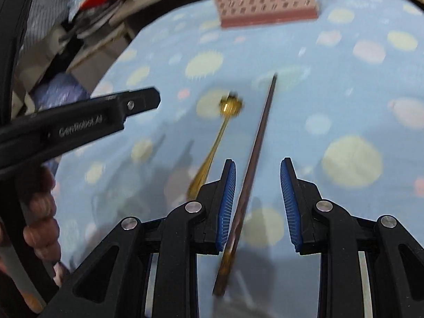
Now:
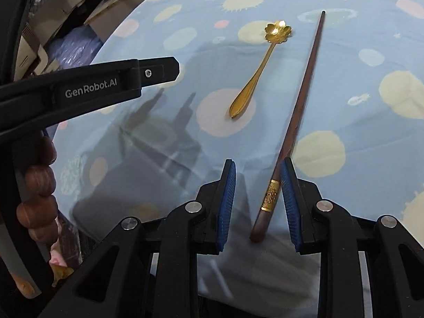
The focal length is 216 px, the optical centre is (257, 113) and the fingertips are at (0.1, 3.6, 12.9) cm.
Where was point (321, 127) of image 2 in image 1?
[265, 204]
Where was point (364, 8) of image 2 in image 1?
[319, 62]
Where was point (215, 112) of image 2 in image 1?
[178, 191]
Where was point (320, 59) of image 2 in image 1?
[268, 134]
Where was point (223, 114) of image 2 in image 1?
[185, 194]
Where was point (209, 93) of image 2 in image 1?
[173, 172]
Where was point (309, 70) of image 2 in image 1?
[256, 147]
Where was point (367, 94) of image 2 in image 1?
[309, 168]
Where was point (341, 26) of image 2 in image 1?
[292, 90]
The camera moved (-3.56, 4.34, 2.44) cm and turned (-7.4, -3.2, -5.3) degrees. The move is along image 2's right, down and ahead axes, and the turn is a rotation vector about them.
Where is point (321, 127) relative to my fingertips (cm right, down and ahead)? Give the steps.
Match in image 1: (265, 204)
Lens distortion: small
With the camera's turn undone = (265, 204) rotated by (7.4, 3.2, 5.3) degrees = (270, 174)
Disparity in x = 270 − 321 = -51 px
Pixels from centre = 270 − 257 = 13 px
Depth = (focal length × move right − pixels from centre × move ahead) / disparity = (216 × (-3.56) − 13 × 2.44) / (-51) = (-768.96 − 31.72) / (-51) = -800.68 / (-51) = 15.7 cm
Right of the camera = (x − centre x) × depth / focal length = (321 − 257) × 15.7 / 216 = 4.7 cm
Down from the camera = (y − centre y) × depth / focal length = (127 − 113) × 15.7 / 216 = 1.0 cm
Offset = (right, down, depth) − fingertips = (4.7, 1.0, 15.7) − (0.1, 3.6, 12.9) = (4.6, -2.6, 2.8) cm
Would the fingertips close on that exact spot? no
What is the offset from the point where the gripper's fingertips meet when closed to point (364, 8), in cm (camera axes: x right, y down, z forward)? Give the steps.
Match in image 1: (319, 62)
Lens distortion: too large to triangulate
Estimated depth ≈ 22.5 cm
Right of the camera ≈ 13.5 cm
Down from the camera ≈ -13.3 cm
Offset = (right, down, depth) − fingertips = (13.5, -13.3, 22.5) − (0.1, 3.6, 12.9) = (13.4, -16.9, 9.6) cm
Would the fingertips close on that exact spot? no
